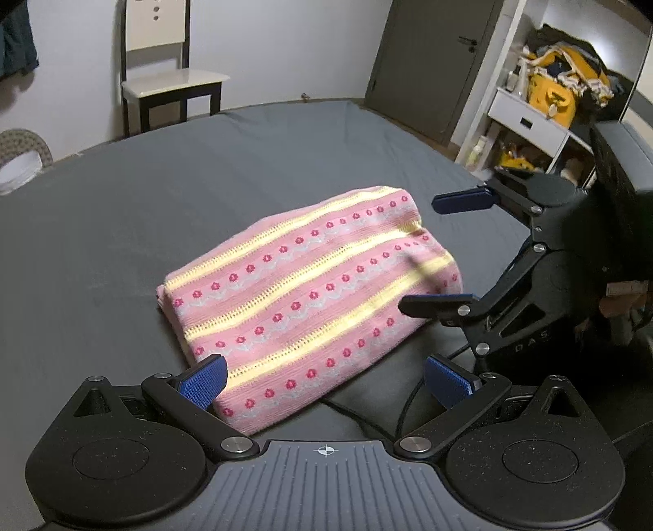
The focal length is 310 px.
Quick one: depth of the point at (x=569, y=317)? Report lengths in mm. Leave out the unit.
125
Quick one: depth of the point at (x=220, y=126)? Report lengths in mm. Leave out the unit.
527
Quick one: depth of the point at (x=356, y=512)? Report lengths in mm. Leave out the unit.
44
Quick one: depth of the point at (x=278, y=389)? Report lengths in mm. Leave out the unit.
216
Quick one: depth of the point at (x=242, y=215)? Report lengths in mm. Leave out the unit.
375
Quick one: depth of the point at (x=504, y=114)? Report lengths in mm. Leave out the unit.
1554
